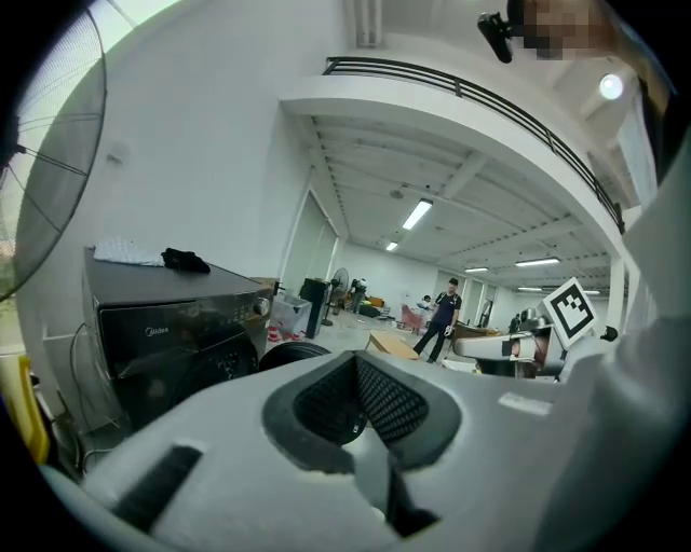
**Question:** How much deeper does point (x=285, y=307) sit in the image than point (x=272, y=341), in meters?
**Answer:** 0.61 meters

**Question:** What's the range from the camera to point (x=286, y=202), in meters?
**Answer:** 1.86 meters

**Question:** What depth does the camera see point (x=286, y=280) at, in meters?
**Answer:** 2.78 meters

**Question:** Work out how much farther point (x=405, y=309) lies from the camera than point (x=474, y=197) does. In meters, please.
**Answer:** 2.91 meters

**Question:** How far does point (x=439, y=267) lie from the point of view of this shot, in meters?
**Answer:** 5.48 meters

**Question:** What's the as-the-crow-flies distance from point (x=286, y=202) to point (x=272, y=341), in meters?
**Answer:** 1.60 meters

